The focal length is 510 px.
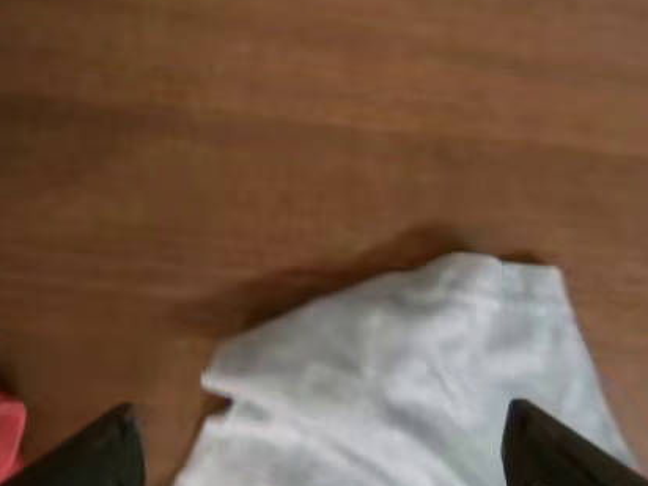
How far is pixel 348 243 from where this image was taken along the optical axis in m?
0.222

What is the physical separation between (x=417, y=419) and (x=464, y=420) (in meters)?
0.021

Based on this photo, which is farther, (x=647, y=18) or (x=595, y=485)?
(x=647, y=18)

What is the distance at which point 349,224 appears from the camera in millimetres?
223

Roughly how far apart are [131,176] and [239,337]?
82 mm

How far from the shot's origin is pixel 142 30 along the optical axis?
226 millimetres

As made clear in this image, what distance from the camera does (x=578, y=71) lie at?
24.5 centimetres

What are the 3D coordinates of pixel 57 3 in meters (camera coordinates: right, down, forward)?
(-0.117, -0.105, 0.224)

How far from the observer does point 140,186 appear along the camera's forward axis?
0.216 meters

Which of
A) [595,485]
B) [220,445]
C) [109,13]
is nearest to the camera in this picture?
[595,485]

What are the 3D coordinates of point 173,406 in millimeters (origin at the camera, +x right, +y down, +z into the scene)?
(-61, 66, 205)

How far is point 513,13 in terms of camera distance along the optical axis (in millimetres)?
246

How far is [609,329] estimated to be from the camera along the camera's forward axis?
0.751 feet

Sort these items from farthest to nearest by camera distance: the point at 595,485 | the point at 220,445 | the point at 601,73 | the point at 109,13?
the point at 601,73, the point at 109,13, the point at 220,445, the point at 595,485

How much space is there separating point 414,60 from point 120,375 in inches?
7.41

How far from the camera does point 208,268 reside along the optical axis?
21.5cm

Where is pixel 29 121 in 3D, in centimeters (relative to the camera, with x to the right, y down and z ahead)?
(-12.5, -5.1, 21.6)

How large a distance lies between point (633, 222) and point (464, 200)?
8.3 cm

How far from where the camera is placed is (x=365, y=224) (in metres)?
0.224

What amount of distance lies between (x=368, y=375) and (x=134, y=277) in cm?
10.4

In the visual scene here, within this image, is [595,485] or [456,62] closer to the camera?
[595,485]

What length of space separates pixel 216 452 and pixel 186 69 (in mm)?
163

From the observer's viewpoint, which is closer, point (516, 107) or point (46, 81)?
point (46, 81)
